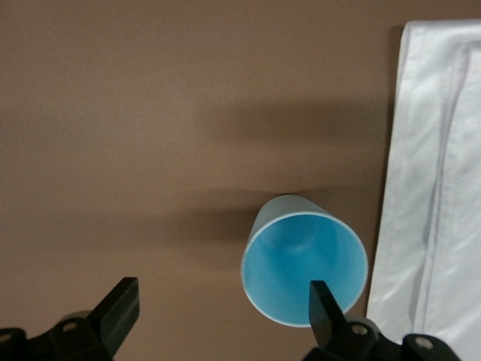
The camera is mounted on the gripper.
Gripper needs clearance from the blue cup at <299, 244>. Right or left?
=> left
If the gripper moves 4 centimeters straight forward, do its fingertips overshoot the position level with the blue cup at <299, 244>?
=> no
Which way across the photo must the cloth at <426, 274> be dragged so that it reaches the blue cup at <299, 244>? Answer right or left.
=> left
